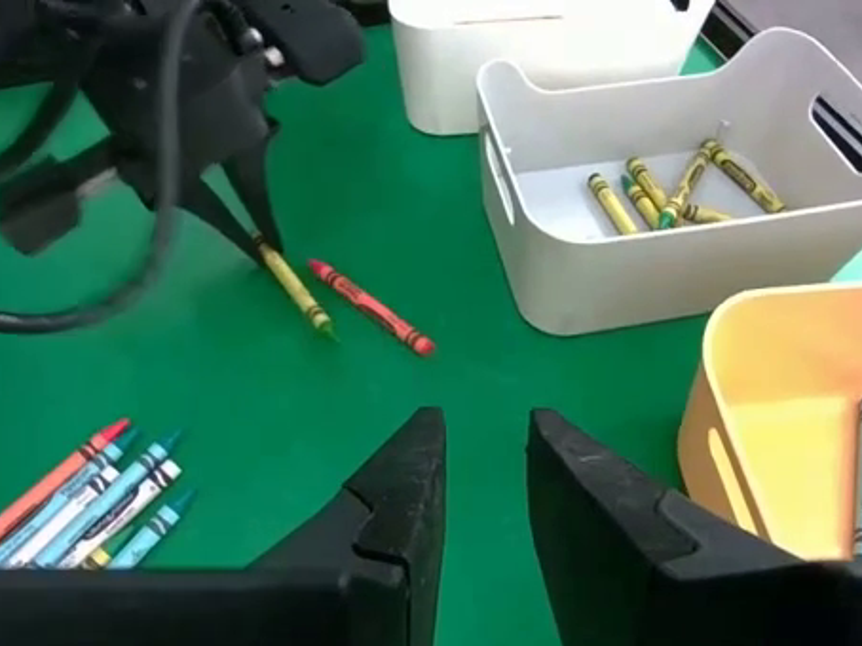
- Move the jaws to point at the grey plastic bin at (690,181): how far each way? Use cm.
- right 14.1cm; up 1.4cm
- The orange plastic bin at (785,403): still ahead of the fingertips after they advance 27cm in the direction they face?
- no
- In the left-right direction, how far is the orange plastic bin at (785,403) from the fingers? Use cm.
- right 15.4cm
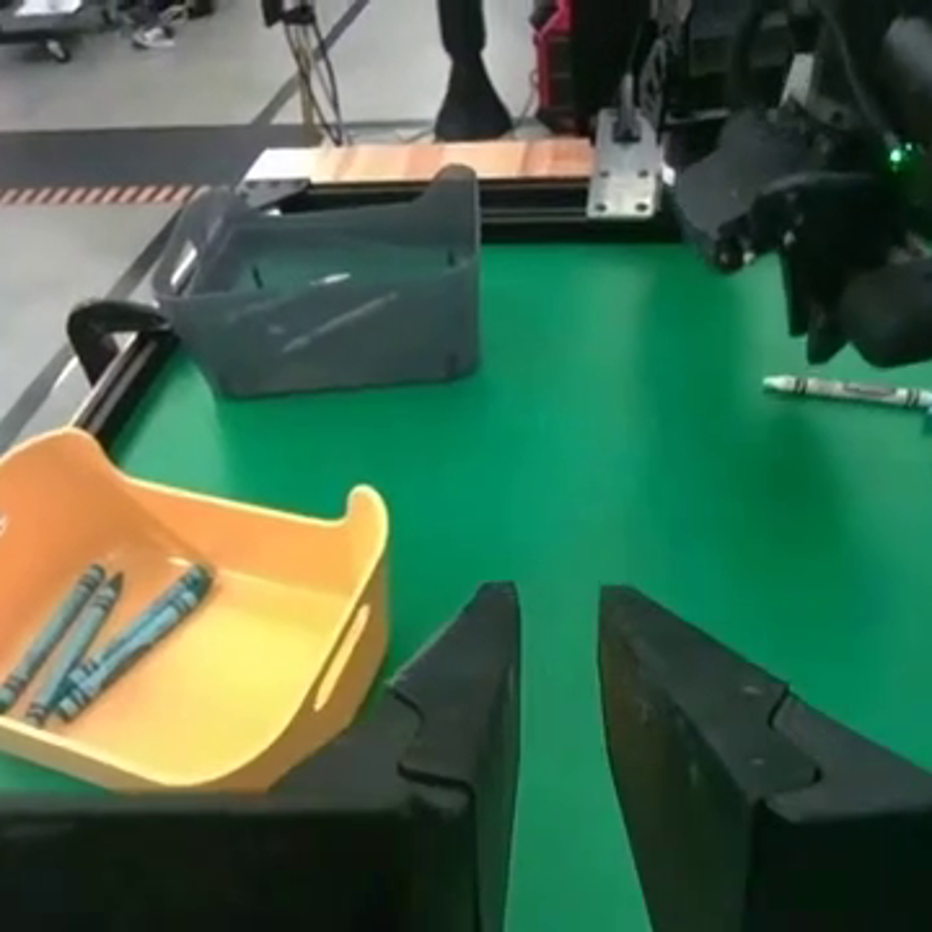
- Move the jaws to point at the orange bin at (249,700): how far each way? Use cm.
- left 11.7cm; down 17.0cm
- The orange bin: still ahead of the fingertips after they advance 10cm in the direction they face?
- yes
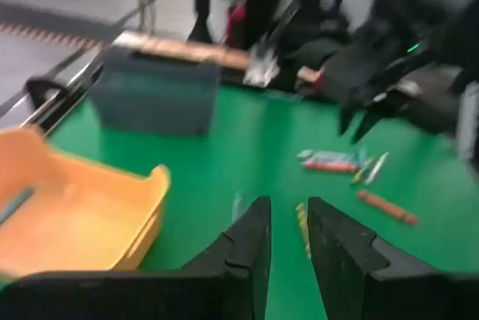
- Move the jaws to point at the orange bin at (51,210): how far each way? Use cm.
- left 26.1cm; down 12.1cm
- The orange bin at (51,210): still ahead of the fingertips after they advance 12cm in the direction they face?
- yes
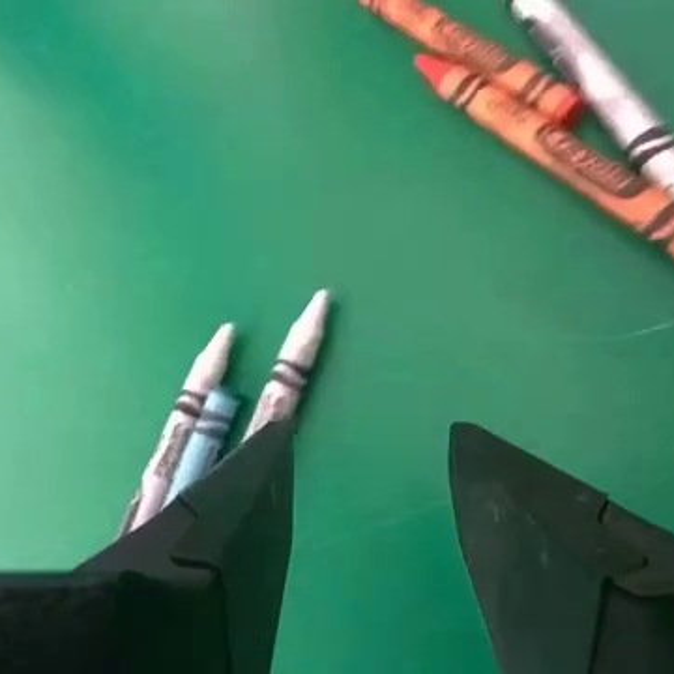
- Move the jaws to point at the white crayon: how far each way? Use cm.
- right 5.6cm; up 5.8cm
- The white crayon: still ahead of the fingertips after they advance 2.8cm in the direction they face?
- yes
